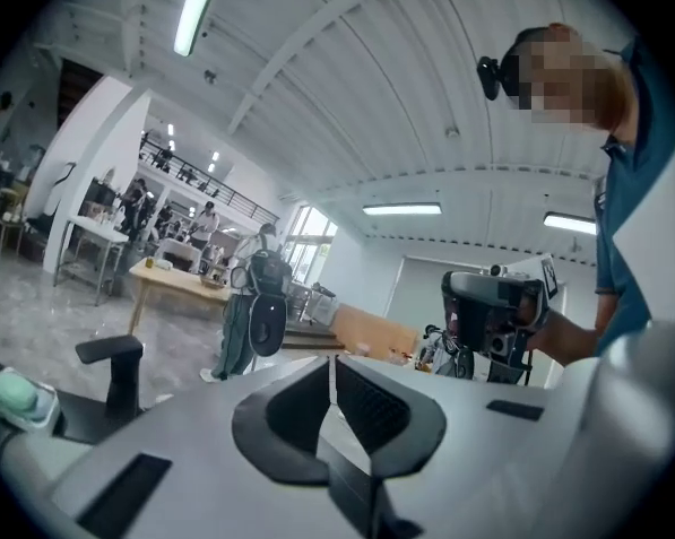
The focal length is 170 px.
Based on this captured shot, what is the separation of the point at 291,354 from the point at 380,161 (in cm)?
313.6

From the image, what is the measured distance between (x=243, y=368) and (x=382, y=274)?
3.46 metres

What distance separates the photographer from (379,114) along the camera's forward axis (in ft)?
4.36

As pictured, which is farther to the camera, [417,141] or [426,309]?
[426,309]

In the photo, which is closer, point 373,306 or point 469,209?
point 469,209

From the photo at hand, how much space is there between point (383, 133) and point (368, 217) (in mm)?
2028

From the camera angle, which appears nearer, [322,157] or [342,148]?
[342,148]

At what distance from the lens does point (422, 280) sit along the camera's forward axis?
11.647ft

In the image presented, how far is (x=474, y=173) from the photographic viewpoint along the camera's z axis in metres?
1.48

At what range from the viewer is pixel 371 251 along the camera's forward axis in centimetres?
440.2

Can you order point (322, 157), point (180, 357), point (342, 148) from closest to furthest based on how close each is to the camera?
point (180, 357) → point (342, 148) → point (322, 157)

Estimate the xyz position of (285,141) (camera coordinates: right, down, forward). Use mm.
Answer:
(-731, -1842, 2054)

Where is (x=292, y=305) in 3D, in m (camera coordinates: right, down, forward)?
(-1.180, 0.953, 4.326)

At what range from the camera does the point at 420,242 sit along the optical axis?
3.66 metres

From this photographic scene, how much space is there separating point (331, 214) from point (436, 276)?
8.551 ft

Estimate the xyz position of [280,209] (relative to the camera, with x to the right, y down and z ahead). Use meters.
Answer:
(-2.712, -2.905, 7.735)

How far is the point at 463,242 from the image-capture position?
2.97m

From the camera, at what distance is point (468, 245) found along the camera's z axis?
2.98m

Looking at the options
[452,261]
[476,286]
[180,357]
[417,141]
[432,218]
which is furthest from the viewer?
[452,261]

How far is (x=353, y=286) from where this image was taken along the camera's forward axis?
14.528 ft

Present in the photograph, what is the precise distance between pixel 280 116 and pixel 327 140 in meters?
0.66

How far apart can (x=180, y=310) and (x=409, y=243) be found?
462.6 cm

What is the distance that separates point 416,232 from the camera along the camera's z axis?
336.0 cm
